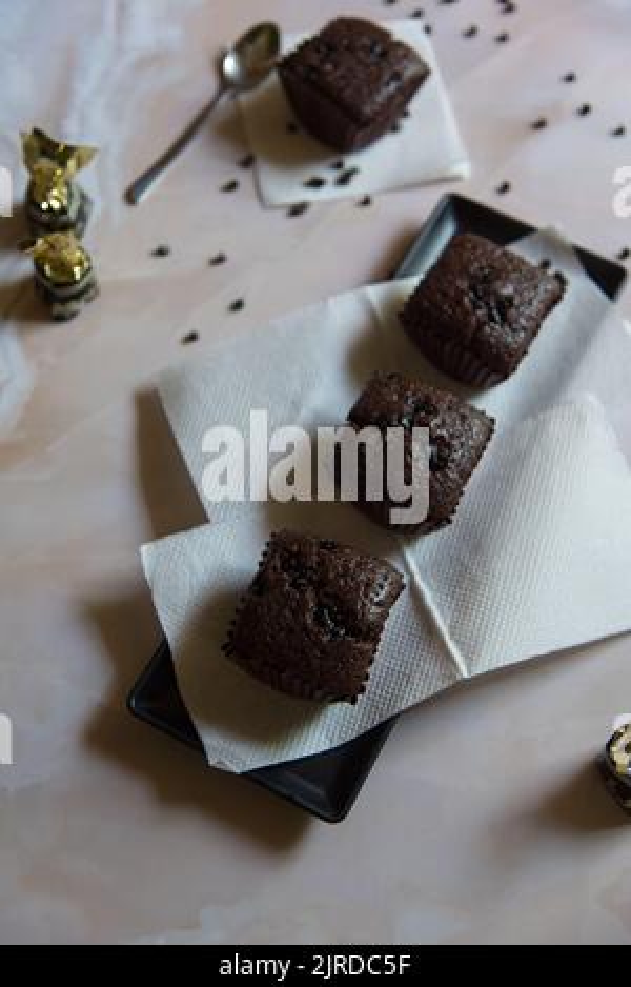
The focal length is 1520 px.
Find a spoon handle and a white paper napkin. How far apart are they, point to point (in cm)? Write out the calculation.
Spoon handle: at (171, 152), depth ≈ 73.9 cm
White paper napkin: at (375, 163), depth ≈ 74.3 cm
Offset in the image plane ≈ 10.0 cm
Depth offset = 74.3 - 73.9 = 0.4 cm
Distance = sqrt(offset in the image plane^2 + depth offset^2) = sqrt(10.0^2 + 0.4^2) = 10.0 cm
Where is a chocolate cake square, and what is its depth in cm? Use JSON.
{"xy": [314, 617], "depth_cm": 61.5}
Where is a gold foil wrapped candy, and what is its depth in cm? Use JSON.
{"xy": [55, 184], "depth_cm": 68.7}
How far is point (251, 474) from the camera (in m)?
0.668
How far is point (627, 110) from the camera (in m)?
0.765
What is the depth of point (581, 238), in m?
0.736
